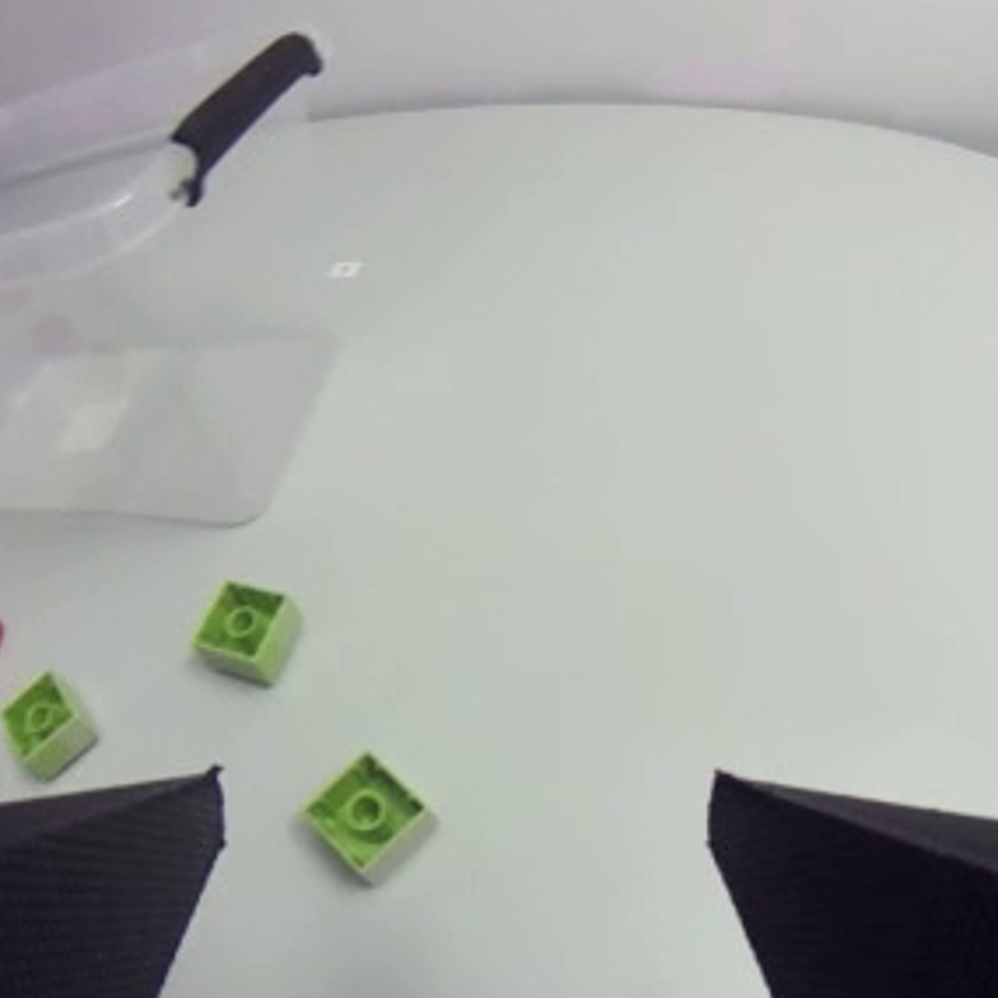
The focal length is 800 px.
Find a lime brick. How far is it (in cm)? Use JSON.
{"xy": [365, 814], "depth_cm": 26.5}
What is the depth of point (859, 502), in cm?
31.9
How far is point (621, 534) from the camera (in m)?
0.327
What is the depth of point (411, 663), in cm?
30.7
